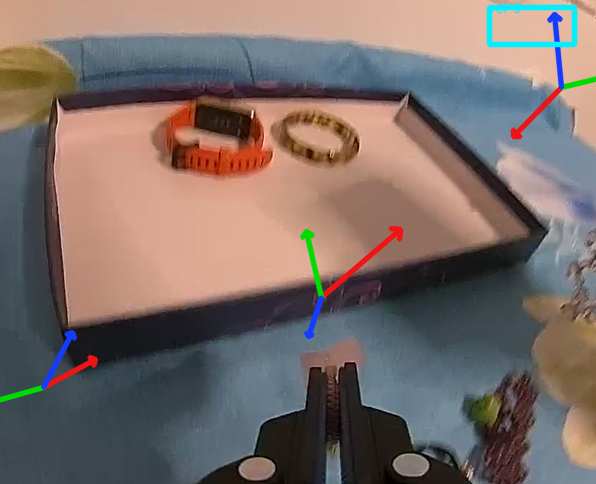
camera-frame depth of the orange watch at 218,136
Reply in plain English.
The orange watch at 218,136 sits about 12.2 inches away.

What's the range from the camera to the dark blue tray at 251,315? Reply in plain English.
Around 7.6 inches.

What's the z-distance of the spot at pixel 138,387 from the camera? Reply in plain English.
6.7 inches.

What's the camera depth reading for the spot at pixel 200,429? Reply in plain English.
Roughly 6.5 inches.

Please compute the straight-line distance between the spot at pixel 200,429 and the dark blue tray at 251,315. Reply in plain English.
Approximately 2.1 inches.

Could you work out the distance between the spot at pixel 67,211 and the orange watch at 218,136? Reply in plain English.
That's roughly 4.9 inches.

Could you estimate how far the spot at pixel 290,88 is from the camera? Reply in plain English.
Close to 13.2 inches.

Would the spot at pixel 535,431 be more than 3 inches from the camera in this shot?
yes

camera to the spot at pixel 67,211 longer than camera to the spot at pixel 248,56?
no

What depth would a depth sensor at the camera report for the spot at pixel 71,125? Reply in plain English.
Estimated at 10.7 inches.

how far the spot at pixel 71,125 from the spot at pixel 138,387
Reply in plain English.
7.6 inches

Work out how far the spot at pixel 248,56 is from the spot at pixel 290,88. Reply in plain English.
Approximately 2.6 inches.

